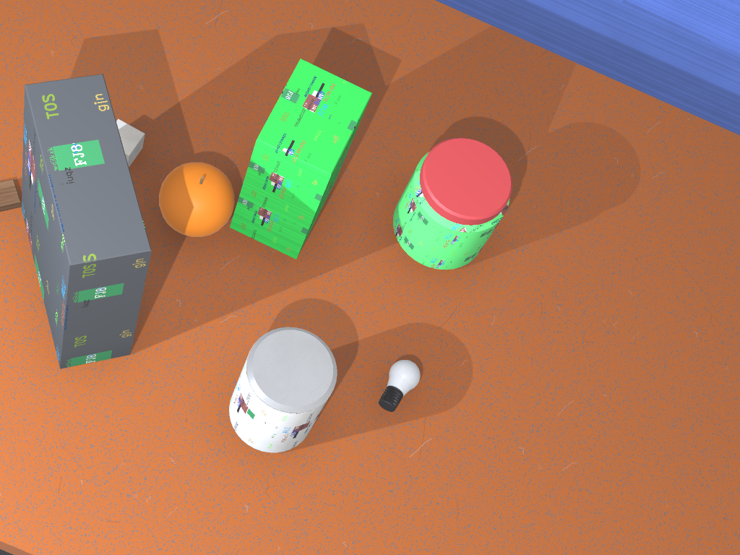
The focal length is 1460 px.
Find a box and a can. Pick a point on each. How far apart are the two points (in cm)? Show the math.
Box: pixel (298, 157), depth ≈ 119.3 cm
Can: pixel (282, 389), depth ≈ 116.0 cm
Gap in the image plane ≈ 18.7 cm
Depth gap = 119.3 - 116.0 = 3.3 cm
Distance = sqrt(gap in the image plane^2 + depth gap^2) = sqrt(18.7^2 + 3.3^2) = 19.0 cm
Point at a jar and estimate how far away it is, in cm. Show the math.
Position in the image: (452, 203)
Edge pixels: (417, 261), (487, 145)
Size in pixels = sqrt((487 - 417)^2 + (261 - 145)^2) = 135 px
Actual size ≈ 12.7 cm
Distance = focal length * actual size / size in pixels = 1460 * 12.7 / 135 = 137.3 cm
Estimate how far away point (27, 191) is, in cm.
122.3
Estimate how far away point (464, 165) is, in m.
1.295
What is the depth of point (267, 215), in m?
1.288
